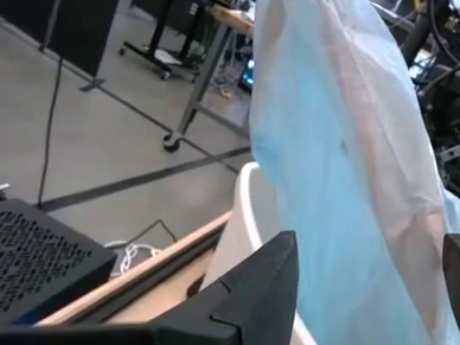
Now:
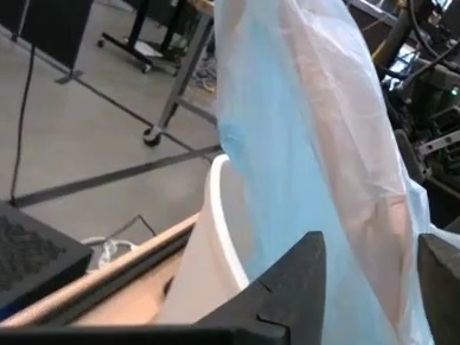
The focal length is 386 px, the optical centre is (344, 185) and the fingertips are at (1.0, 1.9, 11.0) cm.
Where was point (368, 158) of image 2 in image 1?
[408, 170]
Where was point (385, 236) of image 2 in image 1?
[423, 245]
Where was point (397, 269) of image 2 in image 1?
[430, 277]
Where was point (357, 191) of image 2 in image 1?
[397, 202]
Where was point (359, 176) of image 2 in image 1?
[400, 187]
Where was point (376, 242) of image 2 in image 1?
[414, 251]
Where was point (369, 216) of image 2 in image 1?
[407, 225]
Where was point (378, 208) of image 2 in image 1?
[417, 218]
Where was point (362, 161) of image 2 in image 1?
[402, 174]
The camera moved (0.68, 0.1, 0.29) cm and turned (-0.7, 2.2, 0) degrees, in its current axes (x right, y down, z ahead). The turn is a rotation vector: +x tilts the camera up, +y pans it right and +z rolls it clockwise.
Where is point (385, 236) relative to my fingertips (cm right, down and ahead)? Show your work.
Match in image 1: (423, 245)
Lens distortion: small
Without the rotation = (423, 245) rotated by (0.7, -2.2, 0) degrees = (408, 240)
Parallax in x = 408 - 385 = 23 px
Pixels from centre = 408 - 344 = 64 px
Depth = (focal length * move right - pixels from centre * move ahead) / parallax = (386 * 0.68 - 64 * 0.29) / 23 = (262.48 - 18.56) / 23 = 243.92 / 23 = 10.6 cm
Right of the camera = (x - centre x) * depth / focal length = (385 - 344) * 10.6 / 386 = 1.1 cm
Down from the camera = (y - centre y) * depth / focal length = (236 - 185) * 10.6 / 386 = 1.4 cm
Offset = (right, down, depth) - fingertips = (1.1, 1.4, 10.6) - (1.0, 1.9, 11.0) = (0.1, -0.5, -0.4) cm
Would closing now pinch that exact spot? yes
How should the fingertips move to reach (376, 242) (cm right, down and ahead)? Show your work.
Match in image 1: (414, 251)
Lens distortion: small
Without the rotation = (414, 251) rotated by (0.7, -2.2, 0) degrees = (399, 246)
Parallax in x = 399 - 376 = 23 px
Pixels from centre = 399 - 344 = 55 px
Depth = (focal length * move right - pixels from centre * move ahead) / parallax = (386 * 0.68 - 55 * 0.29) / 23 = (262.48 - 15.95) / 23 = 246.53 / 23 = 10.7 cm
Right of the camera = (x - centre x) * depth / focal length = (376 - 344) * 10.7 / 386 = 0.9 cm
Down from the camera = (y - centre y) * depth / focal length = (242 - 185) * 10.7 / 386 = 1.6 cm
Offset = (right, down, depth) - fingertips = (0.9, 1.6, 10.7) - (1.0, 1.9, 11.0) = (-0.1, -0.3, -0.3) cm
Would closing now pinch that exact spot? yes
